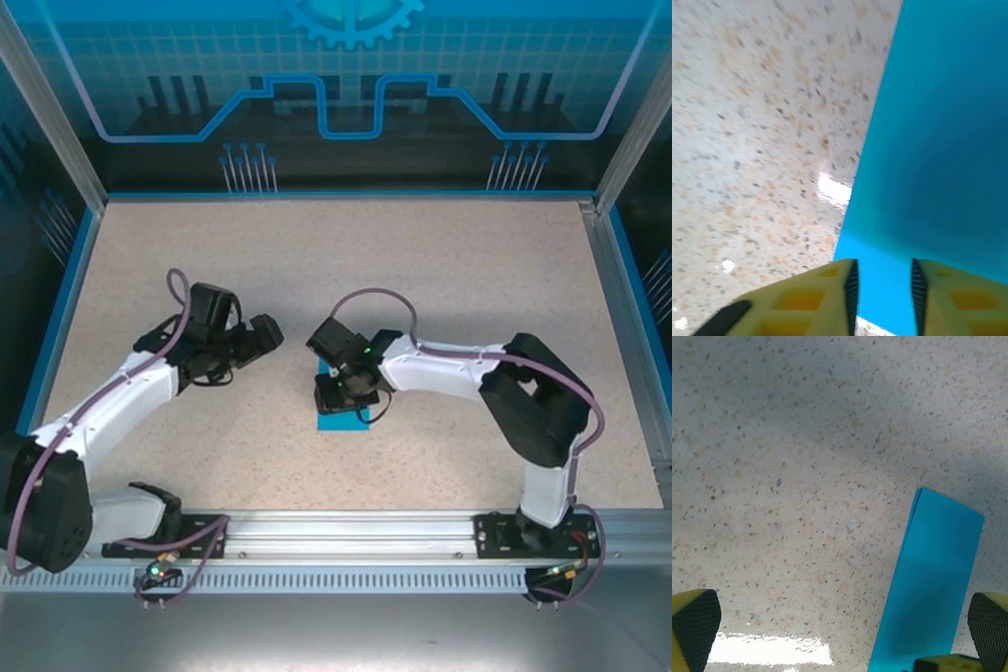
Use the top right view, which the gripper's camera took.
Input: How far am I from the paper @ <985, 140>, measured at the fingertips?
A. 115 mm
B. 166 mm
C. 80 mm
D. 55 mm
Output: D.
